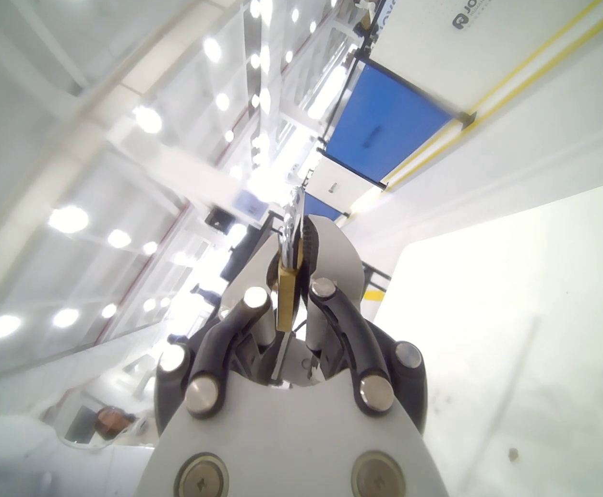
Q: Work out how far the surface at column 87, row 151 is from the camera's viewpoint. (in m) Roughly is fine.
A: roughly 3.87 meters
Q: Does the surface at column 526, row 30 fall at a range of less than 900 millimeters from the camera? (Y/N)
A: N
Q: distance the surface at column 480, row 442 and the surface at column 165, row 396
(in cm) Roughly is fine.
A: roughly 38 centimeters
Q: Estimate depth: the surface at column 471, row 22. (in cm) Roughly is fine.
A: roughly 146 centimeters
